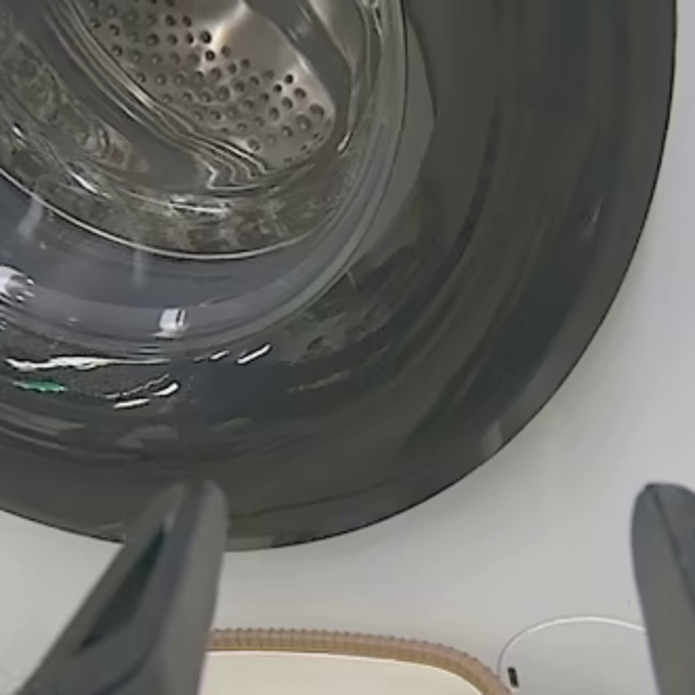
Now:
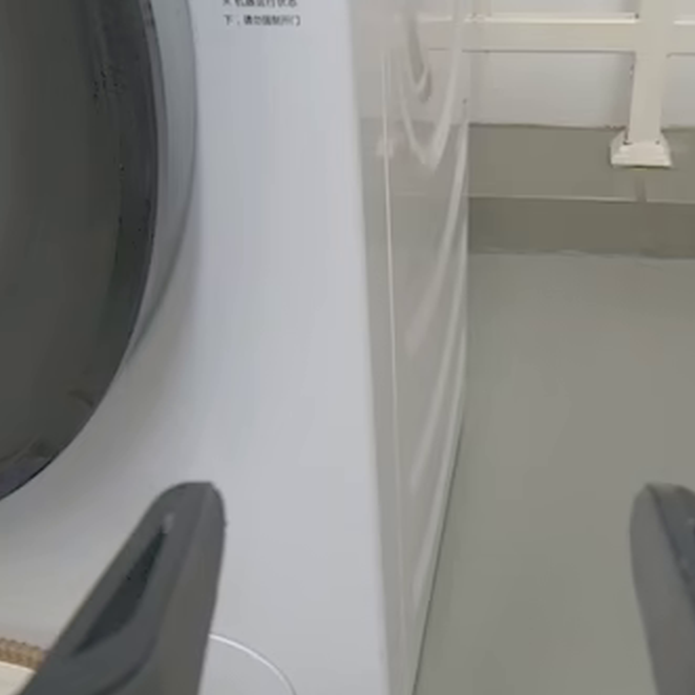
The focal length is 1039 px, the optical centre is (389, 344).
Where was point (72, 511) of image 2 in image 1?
[479, 499]
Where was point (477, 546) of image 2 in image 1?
out of view
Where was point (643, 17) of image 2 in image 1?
out of view
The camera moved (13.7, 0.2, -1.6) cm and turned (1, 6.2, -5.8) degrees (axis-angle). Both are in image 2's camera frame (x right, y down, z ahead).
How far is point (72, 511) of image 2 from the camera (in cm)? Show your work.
Match in image 1: (479, 499)
Lens distortion: small
With the camera's turn undone = (479, 499) rotated by (-1, -6.2, 5.8) degrees = (350, 520)
Parallax in x = 350 − 72 = 278 px
Pixels from centre = 350 − 389 = -39 px
Depth = (focal length × move right − pixels from centre × move ahead) / parallax = (1039 × 13.7 − (-39) × (-1.6)) / 278 = (14234.3 − 62.4) / 278 = 14171.9 / 278 = 51.0 cm
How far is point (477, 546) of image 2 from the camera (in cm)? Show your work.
Match in image 1: out of view, so can't triangulate
Estimated depth ≈ 76.3 cm
